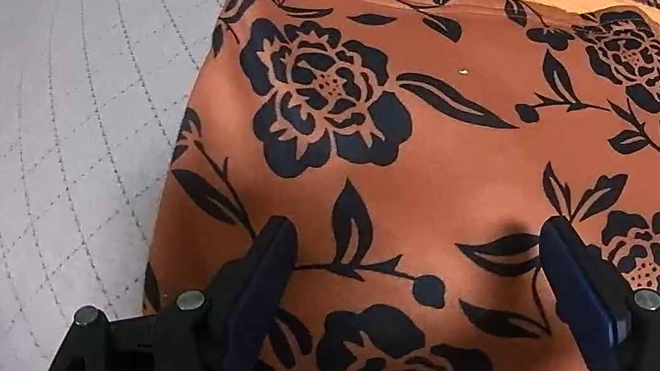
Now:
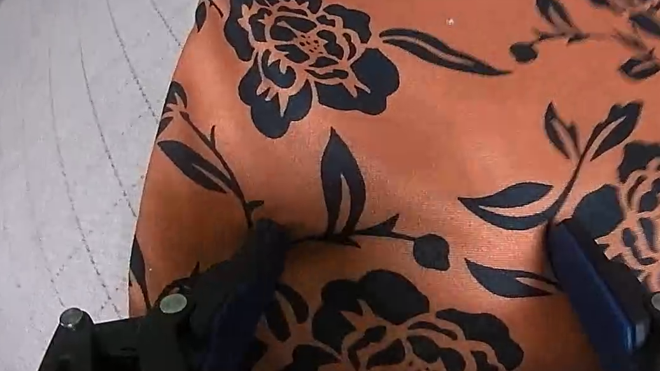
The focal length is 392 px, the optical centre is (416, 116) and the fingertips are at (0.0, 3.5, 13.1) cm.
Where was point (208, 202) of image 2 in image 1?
[219, 233]
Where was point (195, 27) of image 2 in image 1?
[211, 51]
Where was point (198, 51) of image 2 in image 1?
[213, 77]
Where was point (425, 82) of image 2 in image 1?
[436, 131]
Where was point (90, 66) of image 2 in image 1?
[93, 55]
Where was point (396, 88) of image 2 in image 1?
[408, 136]
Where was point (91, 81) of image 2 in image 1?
[94, 72]
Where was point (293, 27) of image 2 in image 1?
[313, 66]
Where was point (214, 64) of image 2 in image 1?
[228, 93]
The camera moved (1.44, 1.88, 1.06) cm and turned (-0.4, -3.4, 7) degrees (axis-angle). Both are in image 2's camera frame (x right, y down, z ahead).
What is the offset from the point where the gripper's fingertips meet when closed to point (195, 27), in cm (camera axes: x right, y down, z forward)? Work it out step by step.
Match in image 1: (211, 51)
Lens distortion: too large to triangulate
Estimated depth ~ 15.3 cm
Right of the camera ~ -10.0 cm
Down from the camera ~ -4.0 cm
From the fingertips = (right, down, depth) - fingertips = (-10.0, -4.0, 15.3) - (0.0, 3.5, 13.1) = (-10.0, -7.5, 2.2) cm
Between the fingers? no
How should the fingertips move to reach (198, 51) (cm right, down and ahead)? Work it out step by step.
Match in image 1: (213, 77)
Lens distortion: too large to triangulate
Estimated depth ~ 14.4 cm
Right of the camera ~ -9.1 cm
Down from the camera ~ -2.7 cm
From the fingertips = (right, down, depth) - fingertips = (-9.1, -2.7, 14.4) - (0.0, 3.5, 13.1) = (-9.1, -6.2, 1.3) cm
Between the fingers? no
